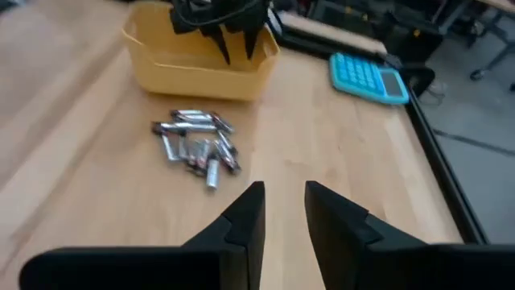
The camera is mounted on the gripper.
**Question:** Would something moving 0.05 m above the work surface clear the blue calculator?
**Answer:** yes

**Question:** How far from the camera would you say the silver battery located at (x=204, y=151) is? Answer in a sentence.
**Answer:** Its depth is about 0.327 m.

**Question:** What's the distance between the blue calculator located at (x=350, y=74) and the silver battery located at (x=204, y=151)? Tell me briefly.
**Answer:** Approximately 0.335 m.

